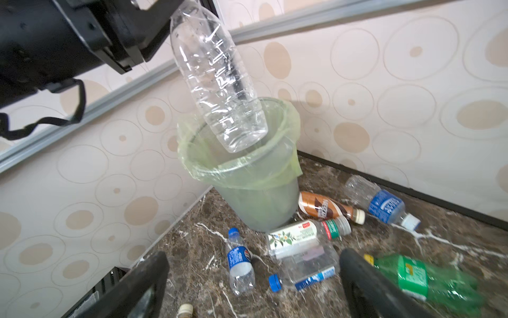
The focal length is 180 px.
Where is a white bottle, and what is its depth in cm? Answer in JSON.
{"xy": [242, 282], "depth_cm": 40.6}
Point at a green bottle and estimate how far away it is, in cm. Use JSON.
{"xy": [443, 286], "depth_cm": 29.7}
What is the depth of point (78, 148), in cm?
47.2
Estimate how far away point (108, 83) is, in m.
0.477
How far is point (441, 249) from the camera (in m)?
0.372
